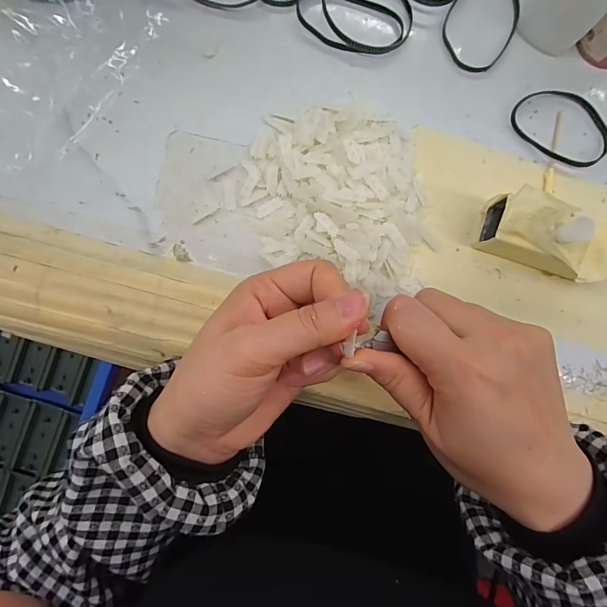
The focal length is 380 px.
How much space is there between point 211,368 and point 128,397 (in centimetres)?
5.4

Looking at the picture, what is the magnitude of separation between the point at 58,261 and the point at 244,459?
0.567ft

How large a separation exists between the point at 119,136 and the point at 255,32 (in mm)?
116

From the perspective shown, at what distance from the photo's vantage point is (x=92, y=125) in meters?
0.260

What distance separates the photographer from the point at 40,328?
0.845 ft

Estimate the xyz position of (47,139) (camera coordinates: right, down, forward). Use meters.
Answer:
(-0.165, -0.107, 0.257)

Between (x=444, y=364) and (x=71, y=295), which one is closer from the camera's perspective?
(x=444, y=364)

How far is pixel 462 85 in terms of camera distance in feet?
0.866

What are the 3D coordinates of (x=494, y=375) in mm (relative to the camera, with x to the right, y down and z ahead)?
(81, 31, 158)

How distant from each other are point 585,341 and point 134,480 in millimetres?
289

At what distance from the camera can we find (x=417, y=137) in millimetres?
263

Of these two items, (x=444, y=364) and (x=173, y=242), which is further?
(x=173, y=242)

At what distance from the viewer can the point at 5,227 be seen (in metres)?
0.257

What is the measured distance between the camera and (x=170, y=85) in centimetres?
26.3

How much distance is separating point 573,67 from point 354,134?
0.172 meters

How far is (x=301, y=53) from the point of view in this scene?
0.870 feet

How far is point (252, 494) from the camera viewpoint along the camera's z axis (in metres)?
0.212

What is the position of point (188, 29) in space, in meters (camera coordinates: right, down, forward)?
(-0.076, -0.183, 0.261)

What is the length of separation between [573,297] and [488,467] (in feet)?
0.529

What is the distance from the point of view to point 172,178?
0.860ft

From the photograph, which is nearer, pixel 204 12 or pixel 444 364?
pixel 444 364
